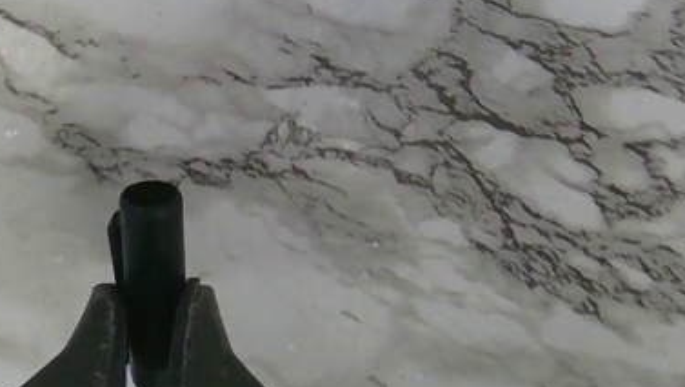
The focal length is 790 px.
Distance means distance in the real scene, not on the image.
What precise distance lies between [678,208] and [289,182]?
0.082m

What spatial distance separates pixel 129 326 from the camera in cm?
11.1

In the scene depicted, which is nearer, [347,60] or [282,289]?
[347,60]

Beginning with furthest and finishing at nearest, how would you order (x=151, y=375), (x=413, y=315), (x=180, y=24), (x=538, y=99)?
(x=413, y=315), (x=538, y=99), (x=180, y=24), (x=151, y=375)

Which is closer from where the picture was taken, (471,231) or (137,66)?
(137,66)

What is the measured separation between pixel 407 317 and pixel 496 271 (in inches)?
0.85

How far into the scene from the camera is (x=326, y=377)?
186 mm

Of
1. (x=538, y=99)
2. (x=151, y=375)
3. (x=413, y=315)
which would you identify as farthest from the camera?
(x=413, y=315)

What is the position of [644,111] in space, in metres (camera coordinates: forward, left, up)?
(0.166, -0.057, 0.016)

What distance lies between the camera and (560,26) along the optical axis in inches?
6.06

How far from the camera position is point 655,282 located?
187mm

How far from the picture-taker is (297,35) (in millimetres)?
145

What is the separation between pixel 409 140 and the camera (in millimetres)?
160

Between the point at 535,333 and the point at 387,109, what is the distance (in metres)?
0.068

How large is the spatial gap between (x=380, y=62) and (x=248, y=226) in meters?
0.043

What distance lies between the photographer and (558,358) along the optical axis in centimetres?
19.5

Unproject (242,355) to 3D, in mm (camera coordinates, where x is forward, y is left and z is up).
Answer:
(179, 23, -37)

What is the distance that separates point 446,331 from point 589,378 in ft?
0.130

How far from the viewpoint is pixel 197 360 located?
100 mm

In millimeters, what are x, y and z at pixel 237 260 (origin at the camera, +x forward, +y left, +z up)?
(166, 23, -14)

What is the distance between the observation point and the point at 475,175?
0.166 m
